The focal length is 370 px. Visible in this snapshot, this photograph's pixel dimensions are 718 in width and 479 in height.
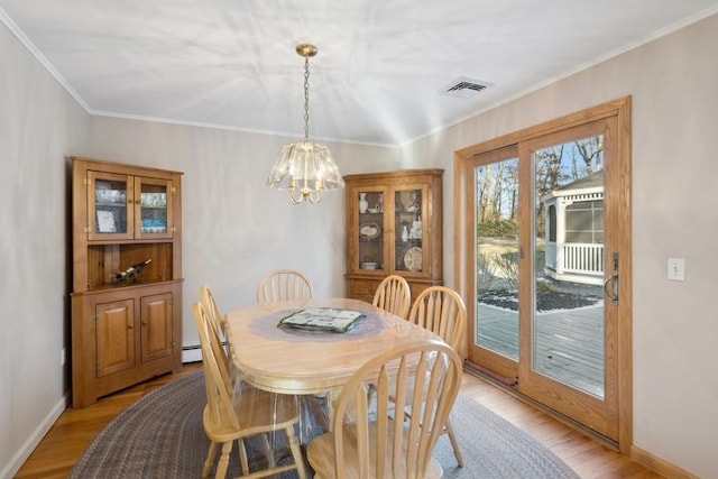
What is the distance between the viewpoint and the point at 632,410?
2.13 m

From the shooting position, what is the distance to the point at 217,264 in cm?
371

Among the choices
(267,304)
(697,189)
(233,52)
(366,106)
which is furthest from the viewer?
(366,106)

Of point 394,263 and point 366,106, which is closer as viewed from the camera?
point 366,106

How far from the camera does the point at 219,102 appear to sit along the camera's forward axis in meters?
3.07

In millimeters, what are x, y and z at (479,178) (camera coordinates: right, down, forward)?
(1099, -552, 3398)

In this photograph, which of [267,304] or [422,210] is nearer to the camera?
[267,304]

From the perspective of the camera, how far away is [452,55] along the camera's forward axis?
2266 millimetres

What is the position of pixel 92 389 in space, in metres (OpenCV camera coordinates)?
(-1.96, 1.11, 2.74)

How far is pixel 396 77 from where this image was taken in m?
2.57

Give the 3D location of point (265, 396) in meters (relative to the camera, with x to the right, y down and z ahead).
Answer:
(-0.47, 0.79, 1.88)

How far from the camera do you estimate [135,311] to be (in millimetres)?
3010

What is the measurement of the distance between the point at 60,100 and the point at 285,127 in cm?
178

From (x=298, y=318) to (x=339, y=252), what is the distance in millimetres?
2154

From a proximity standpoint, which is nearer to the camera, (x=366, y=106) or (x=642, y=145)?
(x=642, y=145)

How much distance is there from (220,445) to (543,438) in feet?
6.33

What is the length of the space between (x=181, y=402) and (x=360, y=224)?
2295mm

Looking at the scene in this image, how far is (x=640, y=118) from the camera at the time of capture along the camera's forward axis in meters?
2.09

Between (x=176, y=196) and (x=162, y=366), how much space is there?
1.48 metres

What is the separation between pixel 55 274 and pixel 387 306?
2324mm

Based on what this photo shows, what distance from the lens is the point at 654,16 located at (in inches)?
72.7

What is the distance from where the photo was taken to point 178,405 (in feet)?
8.81

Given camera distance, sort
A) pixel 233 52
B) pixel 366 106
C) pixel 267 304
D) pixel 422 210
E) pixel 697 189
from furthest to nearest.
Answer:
1. pixel 422 210
2. pixel 366 106
3. pixel 267 304
4. pixel 233 52
5. pixel 697 189
